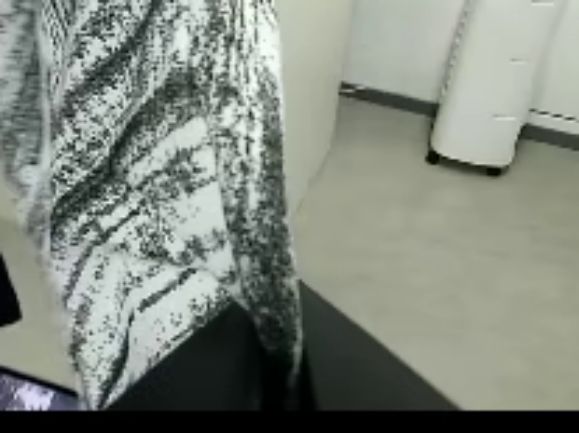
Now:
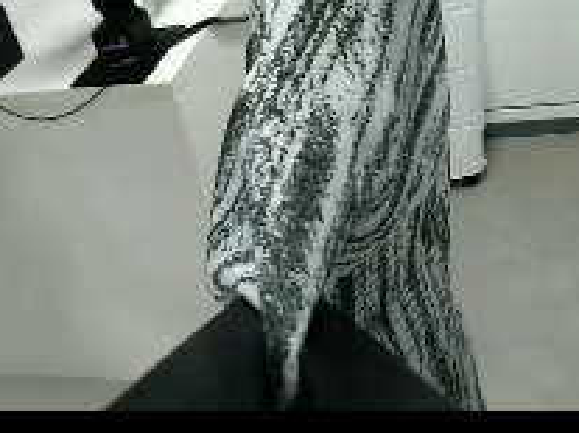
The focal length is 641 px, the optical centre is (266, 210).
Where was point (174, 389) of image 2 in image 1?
on the gripper
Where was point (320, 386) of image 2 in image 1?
on the gripper
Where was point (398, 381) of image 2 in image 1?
on the gripper
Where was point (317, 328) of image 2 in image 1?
on the gripper
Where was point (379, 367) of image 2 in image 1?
on the gripper
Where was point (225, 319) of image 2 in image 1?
on the gripper
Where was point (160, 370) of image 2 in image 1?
on the gripper
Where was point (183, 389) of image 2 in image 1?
on the gripper
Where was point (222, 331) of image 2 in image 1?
on the gripper
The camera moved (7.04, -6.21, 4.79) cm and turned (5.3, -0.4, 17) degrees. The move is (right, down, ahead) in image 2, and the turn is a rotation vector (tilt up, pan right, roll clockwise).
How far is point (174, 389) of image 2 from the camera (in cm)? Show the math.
In image 1: it moves with the camera, so can't triangulate
Depth ≈ 10.1 cm
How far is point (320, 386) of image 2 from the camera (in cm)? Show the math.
In image 1: it moves with the camera, so can't triangulate
Depth ≈ 9.9 cm
